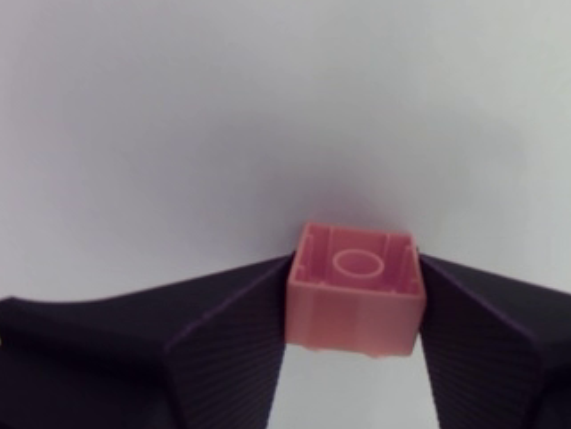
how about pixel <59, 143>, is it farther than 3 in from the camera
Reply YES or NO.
YES.
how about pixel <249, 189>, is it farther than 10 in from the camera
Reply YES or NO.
NO.
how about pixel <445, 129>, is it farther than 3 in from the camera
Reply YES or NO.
YES.
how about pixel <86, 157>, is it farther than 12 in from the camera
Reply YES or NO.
NO.
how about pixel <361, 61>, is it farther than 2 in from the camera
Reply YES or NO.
YES.
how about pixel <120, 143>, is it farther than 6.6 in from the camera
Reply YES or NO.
NO.
